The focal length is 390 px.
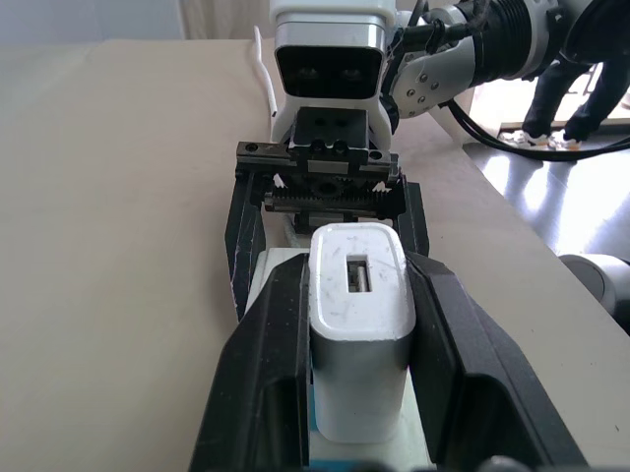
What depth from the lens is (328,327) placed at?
7.7 centimetres

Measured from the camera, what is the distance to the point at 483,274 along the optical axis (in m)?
0.200

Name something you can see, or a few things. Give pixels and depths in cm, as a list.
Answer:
- white charger (358, 334): 7.6 cm

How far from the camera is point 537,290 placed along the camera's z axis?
19.2 centimetres

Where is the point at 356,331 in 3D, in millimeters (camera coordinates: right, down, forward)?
(8, 19, 76)

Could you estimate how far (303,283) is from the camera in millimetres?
84

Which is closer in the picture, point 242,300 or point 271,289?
point 271,289

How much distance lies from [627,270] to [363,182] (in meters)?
0.315

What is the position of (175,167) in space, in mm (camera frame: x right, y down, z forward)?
(-98, -49, 273)

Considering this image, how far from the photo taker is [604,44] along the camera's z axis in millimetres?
261

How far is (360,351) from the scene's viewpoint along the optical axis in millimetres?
77

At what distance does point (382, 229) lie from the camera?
10.1cm

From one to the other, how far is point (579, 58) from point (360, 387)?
0.300 m

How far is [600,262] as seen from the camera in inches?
13.71

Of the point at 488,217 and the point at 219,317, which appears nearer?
the point at 219,317

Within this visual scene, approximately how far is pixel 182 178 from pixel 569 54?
0.280 meters

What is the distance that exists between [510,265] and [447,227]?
0.041 m

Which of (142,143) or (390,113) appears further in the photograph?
(142,143)
